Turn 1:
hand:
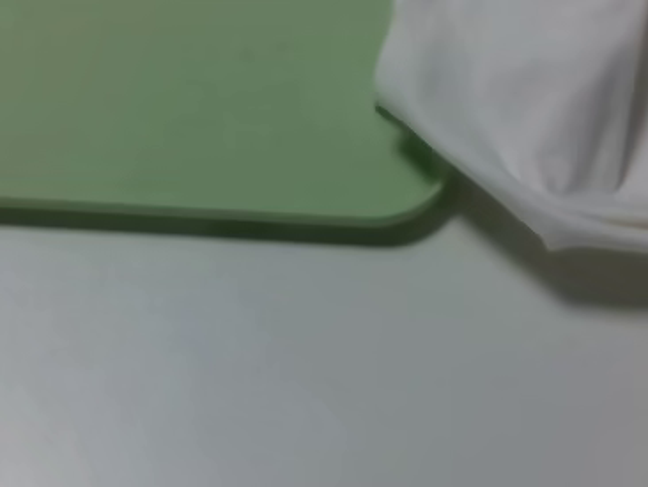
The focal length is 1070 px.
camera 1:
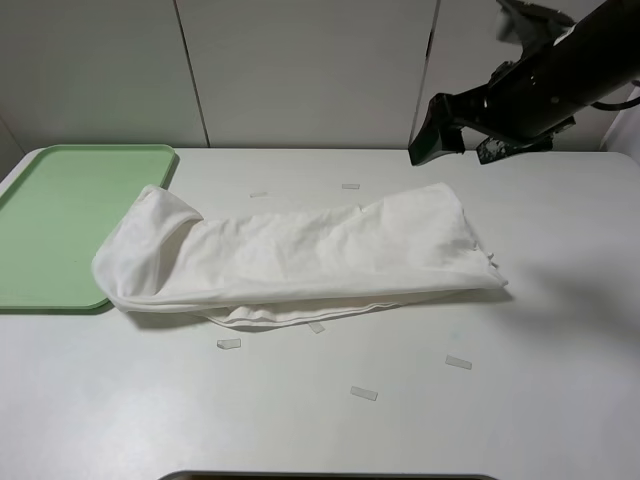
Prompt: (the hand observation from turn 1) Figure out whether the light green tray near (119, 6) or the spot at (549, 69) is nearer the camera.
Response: Between the light green tray near (119, 6) and the spot at (549, 69), the nearer to the camera turns out to be the spot at (549, 69).

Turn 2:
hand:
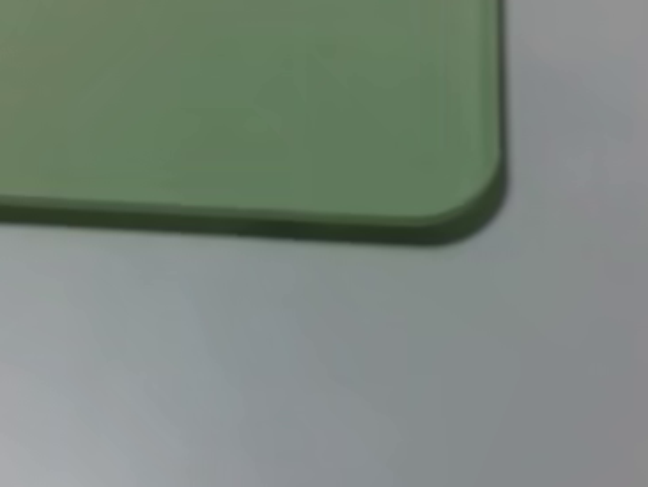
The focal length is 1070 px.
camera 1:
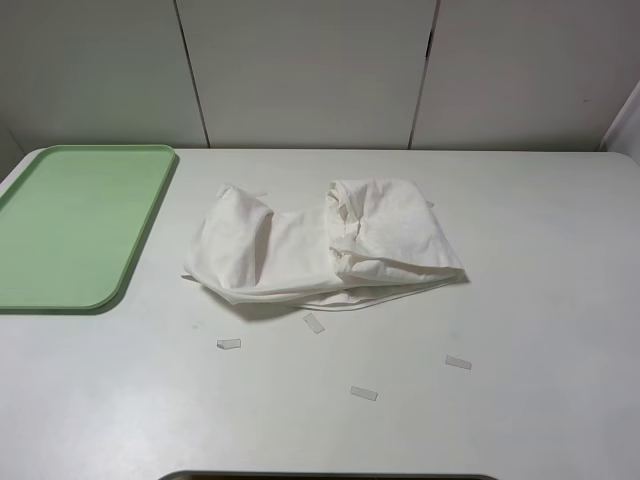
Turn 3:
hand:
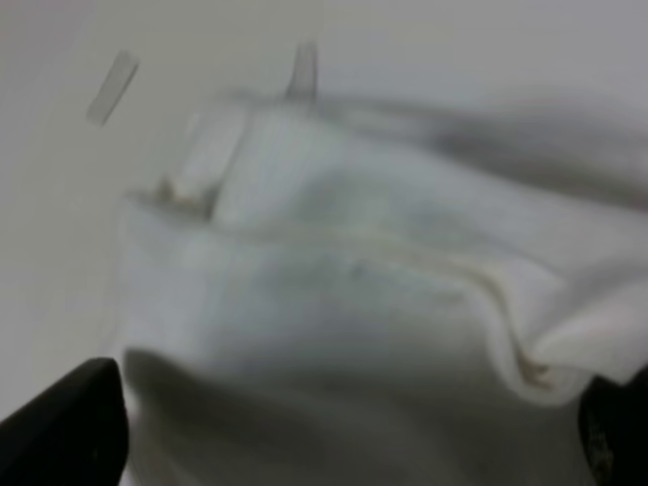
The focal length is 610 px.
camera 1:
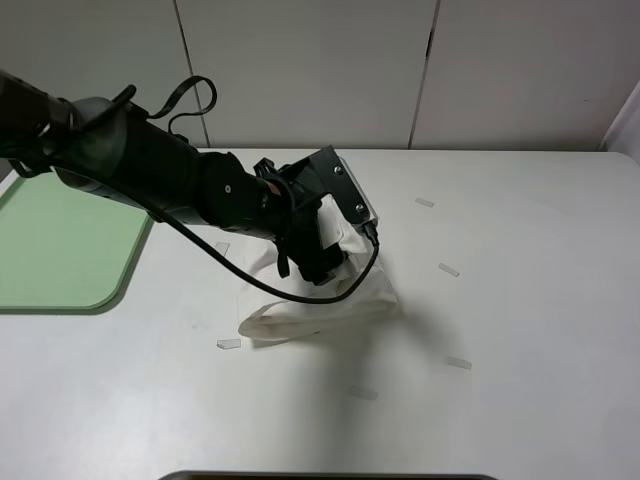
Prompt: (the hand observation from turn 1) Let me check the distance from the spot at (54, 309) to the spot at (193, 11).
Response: The spot at (54, 309) and the spot at (193, 11) are 149 millimetres apart.

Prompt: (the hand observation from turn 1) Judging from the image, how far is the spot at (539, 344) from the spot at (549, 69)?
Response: The spot at (539, 344) and the spot at (549, 69) sit about 100 millimetres from each other.

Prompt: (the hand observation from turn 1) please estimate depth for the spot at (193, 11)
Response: By my estimate, the spot at (193, 11) is 458 millimetres from the camera.

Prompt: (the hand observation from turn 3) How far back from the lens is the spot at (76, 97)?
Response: From where the picture was taken, the spot at (76, 97) is about 259 millimetres away.

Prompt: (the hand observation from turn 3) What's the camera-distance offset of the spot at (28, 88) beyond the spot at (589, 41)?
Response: The depth gap between the spot at (589, 41) and the farther spot at (28, 88) is 84 millimetres.

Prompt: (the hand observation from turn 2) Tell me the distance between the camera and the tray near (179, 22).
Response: The estimated depth of the tray near (179, 22) from the camera is 457 millimetres.

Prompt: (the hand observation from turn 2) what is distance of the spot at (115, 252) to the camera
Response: The distance between the lens and the spot at (115, 252) is 400 millimetres.

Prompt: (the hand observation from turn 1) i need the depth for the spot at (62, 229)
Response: The distance between the lens and the spot at (62, 229) is 401 millimetres.

